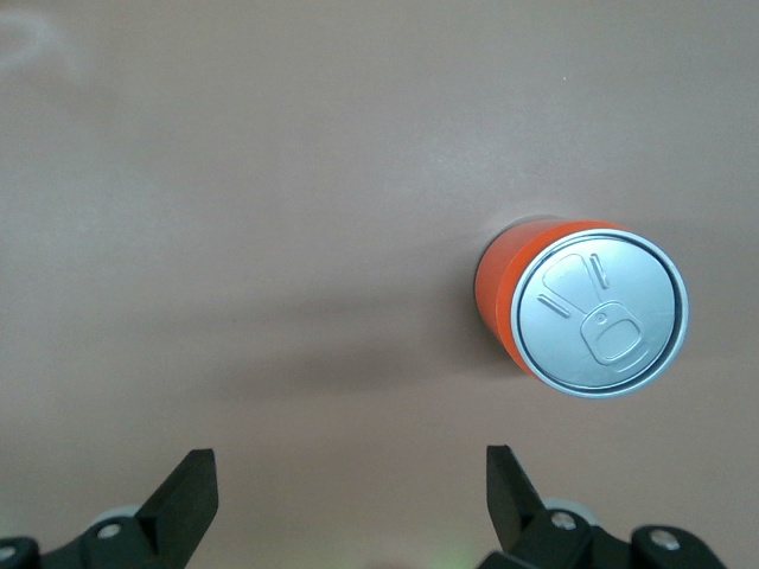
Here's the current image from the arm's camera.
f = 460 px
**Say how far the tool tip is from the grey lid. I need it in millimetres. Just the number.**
348

